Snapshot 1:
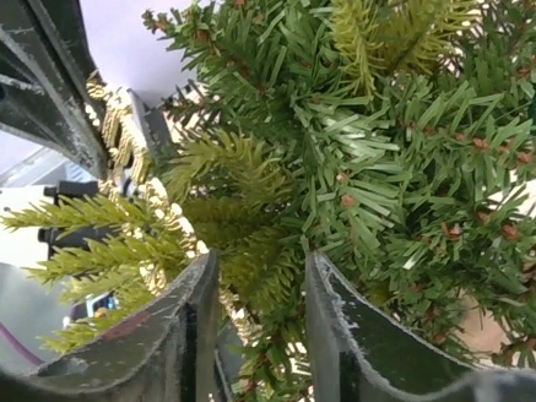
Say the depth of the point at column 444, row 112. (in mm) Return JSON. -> {"answer_mm": 148}
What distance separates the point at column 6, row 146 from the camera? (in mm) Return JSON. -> {"answer_mm": 775}
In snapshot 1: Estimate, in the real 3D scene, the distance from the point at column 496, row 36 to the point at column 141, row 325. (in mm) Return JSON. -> {"answer_mm": 135}
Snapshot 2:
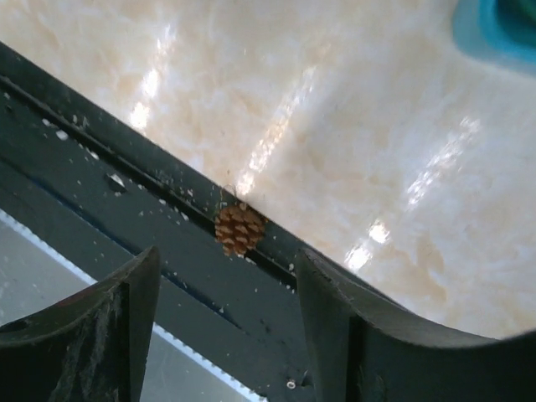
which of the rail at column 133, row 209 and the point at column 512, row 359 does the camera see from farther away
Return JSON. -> {"answer": "rail at column 133, row 209"}
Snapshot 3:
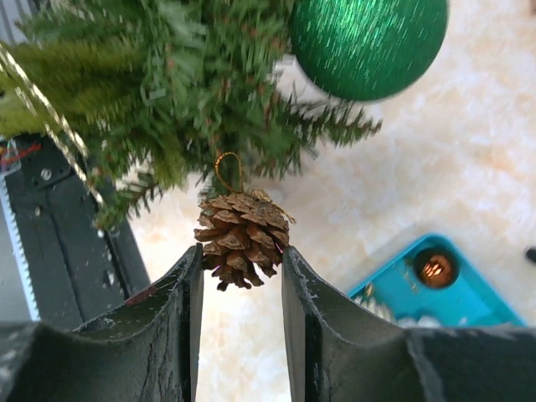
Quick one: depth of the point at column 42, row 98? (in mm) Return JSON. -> {"answer_mm": 142}
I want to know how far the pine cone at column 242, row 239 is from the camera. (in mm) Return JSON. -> {"answer_mm": 131}
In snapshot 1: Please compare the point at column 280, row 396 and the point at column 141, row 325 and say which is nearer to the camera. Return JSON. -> {"answer": "point at column 141, row 325"}
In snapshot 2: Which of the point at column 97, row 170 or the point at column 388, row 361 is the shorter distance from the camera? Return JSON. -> {"answer": "point at column 388, row 361"}
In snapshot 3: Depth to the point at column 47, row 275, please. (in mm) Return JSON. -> {"answer_mm": 468}
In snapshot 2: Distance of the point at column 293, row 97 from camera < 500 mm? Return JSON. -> {"answer": true}
